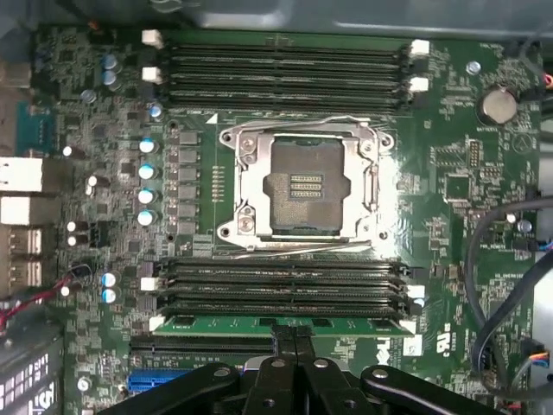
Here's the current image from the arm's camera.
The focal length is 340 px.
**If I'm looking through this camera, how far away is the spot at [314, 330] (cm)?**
Roughly 18.0 cm

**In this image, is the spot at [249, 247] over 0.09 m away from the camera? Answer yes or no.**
Yes

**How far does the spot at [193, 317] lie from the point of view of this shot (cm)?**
Roughly 19.4 cm

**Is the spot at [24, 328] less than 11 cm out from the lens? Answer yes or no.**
No

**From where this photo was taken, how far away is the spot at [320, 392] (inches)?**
Roughly 3.5 in

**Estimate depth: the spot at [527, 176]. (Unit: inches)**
Roughly 8.2 in

